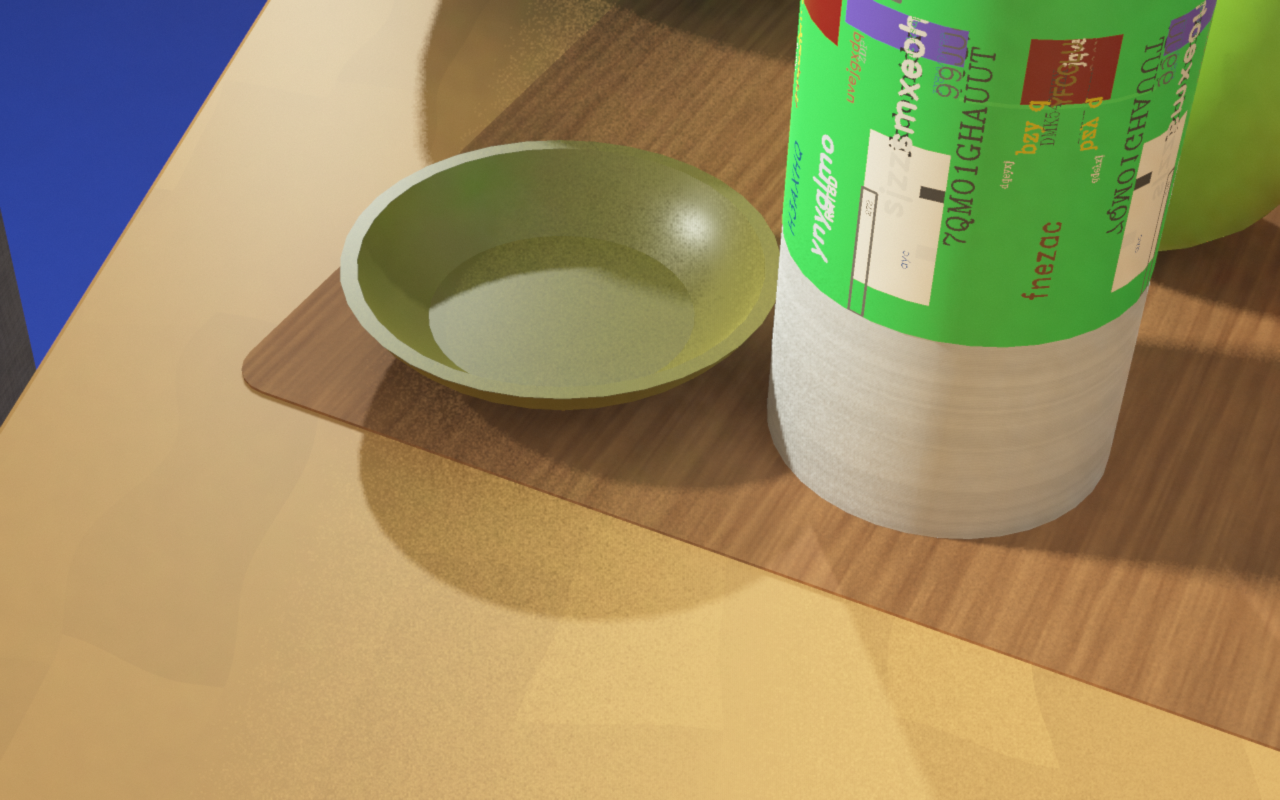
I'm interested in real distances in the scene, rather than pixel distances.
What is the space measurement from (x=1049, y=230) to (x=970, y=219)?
1.2 cm

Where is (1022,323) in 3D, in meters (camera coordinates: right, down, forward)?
(0.057, -0.011, 0.293)

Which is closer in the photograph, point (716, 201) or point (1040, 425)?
point (1040, 425)

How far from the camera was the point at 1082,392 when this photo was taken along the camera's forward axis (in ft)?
1.01

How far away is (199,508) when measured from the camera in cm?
32.3

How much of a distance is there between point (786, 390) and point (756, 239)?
0.139ft

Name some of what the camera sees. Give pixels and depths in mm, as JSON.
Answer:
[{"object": "bowl", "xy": [560, 273], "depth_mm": 368}]

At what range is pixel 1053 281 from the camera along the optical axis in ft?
0.95

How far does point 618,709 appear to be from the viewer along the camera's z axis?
0.29m

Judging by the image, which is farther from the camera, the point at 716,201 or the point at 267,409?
the point at 716,201

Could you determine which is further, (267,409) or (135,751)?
(267,409)

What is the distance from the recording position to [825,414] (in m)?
0.32

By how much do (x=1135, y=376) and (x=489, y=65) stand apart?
0.537 ft

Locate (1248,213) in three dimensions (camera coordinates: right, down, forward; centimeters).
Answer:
(11.2, -3.4, 36.1)

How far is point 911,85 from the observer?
272mm

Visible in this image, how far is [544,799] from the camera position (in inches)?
10.95

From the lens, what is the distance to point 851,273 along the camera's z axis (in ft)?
0.97

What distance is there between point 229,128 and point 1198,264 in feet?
0.66
